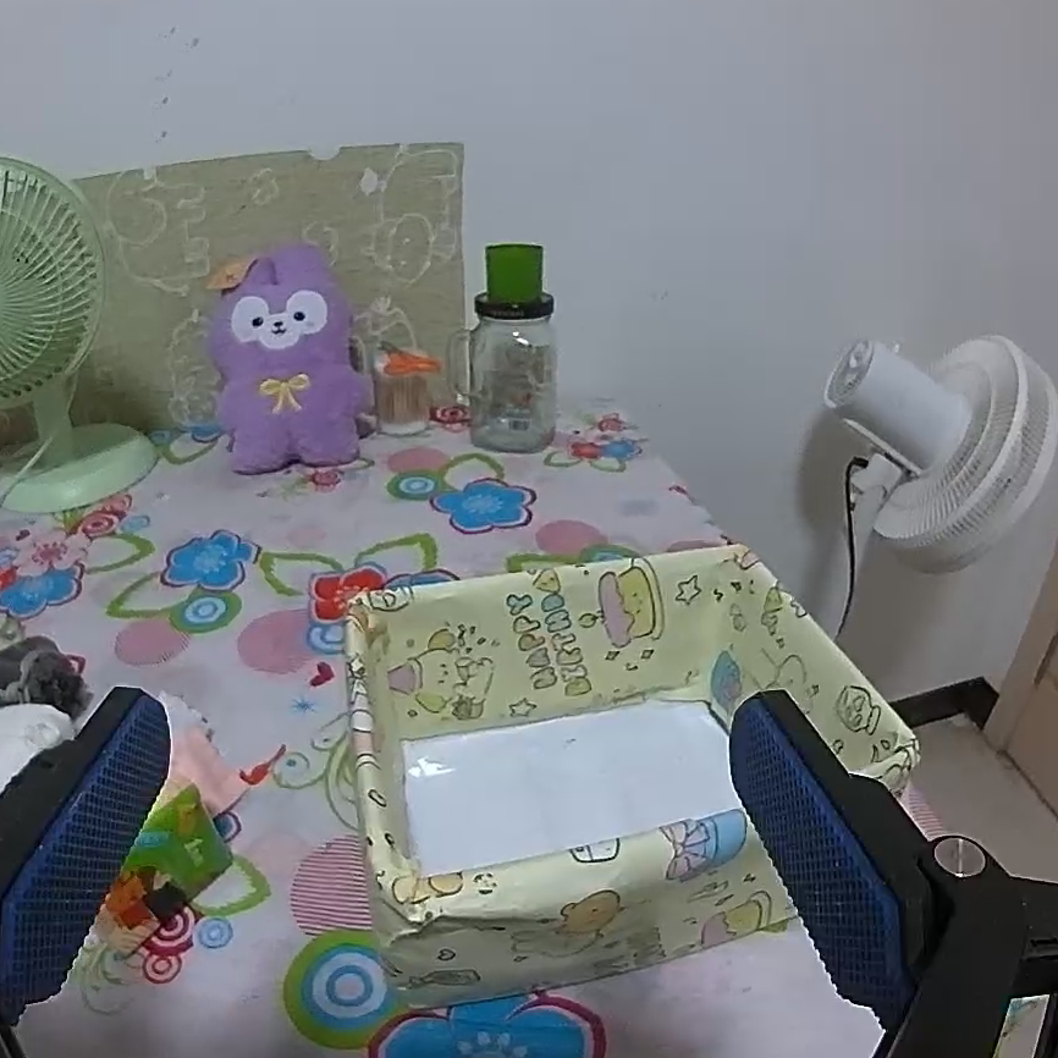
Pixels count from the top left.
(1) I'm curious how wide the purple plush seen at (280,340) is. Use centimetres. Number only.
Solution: 12.2
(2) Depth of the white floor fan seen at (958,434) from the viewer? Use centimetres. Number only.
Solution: 67.9
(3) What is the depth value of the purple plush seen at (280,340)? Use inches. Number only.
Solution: 26.0
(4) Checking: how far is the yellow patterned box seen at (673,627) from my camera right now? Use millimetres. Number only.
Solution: 353
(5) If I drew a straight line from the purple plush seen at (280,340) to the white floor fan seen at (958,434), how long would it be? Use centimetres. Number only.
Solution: 70.8
